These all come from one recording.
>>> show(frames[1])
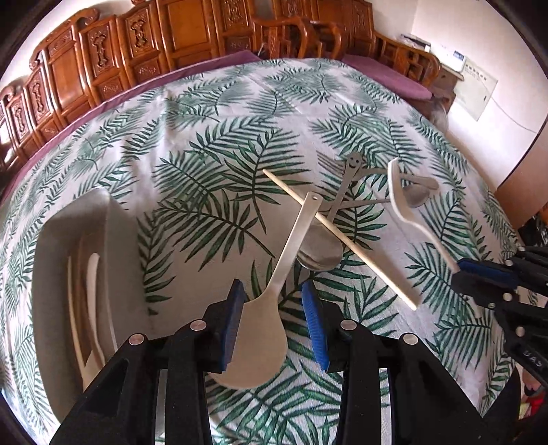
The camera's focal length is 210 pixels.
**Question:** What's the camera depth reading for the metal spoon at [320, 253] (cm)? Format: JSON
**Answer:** {"estimate_cm": 16.0}

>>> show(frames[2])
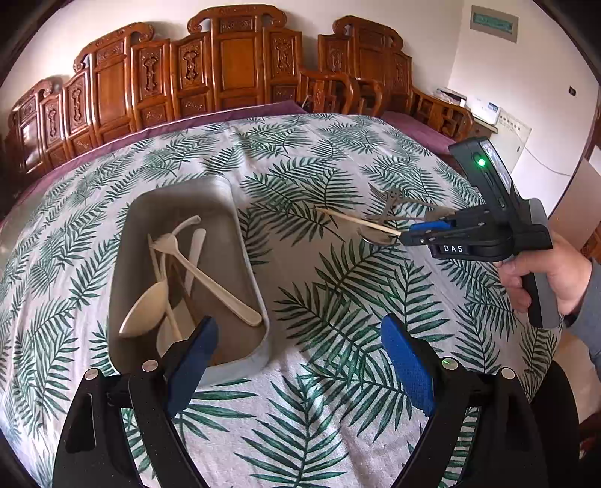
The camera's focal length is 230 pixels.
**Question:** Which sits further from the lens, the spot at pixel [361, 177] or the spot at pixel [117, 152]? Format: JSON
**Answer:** {"estimate": "spot at pixel [117, 152]"}

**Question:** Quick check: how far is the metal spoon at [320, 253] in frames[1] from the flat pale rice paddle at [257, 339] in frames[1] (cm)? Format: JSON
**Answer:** {"estimate_cm": 7.9}

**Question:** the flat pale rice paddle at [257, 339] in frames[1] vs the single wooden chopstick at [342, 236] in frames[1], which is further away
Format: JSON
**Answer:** {"estimate": "single wooden chopstick"}

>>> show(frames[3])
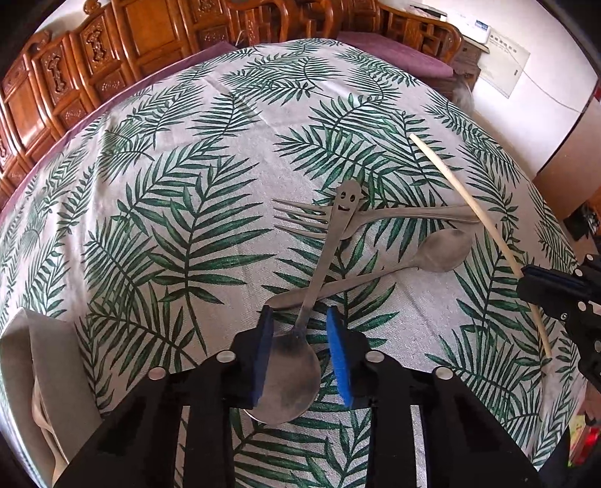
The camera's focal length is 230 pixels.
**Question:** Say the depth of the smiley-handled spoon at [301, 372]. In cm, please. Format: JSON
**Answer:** {"estimate_cm": 10.8}

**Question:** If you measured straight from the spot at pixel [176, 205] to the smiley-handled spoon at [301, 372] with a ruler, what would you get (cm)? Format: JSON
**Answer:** {"estimate_cm": 14.6}

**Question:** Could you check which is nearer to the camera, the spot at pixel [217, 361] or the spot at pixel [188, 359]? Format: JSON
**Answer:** {"estimate": "spot at pixel [217, 361]"}

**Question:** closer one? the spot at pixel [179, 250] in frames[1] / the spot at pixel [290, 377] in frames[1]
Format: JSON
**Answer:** {"estimate": "spot at pixel [290, 377] in frames[1]"}

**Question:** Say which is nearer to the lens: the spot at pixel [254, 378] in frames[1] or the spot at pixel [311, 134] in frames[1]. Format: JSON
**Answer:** {"estimate": "spot at pixel [254, 378] in frames[1]"}

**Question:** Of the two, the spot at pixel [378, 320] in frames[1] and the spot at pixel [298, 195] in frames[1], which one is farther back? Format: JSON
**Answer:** {"estimate": "spot at pixel [298, 195] in frames[1]"}

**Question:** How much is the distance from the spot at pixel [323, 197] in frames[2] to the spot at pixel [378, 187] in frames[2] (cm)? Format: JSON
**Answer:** {"estimate_cm": 10.3}

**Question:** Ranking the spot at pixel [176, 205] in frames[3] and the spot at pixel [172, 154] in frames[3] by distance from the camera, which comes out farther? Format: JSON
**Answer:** {"estimate": "spot at pixel [172, 154] in frames[3]"}

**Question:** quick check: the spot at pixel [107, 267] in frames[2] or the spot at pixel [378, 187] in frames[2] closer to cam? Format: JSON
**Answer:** {"estimate": "spot at pixel [107, 267] in frames[2]"}

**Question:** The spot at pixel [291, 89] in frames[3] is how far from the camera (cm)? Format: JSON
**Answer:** {"estimate_cm": 23.8}

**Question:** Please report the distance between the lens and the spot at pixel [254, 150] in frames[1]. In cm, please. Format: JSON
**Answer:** {"estimate_cm": 22.7}

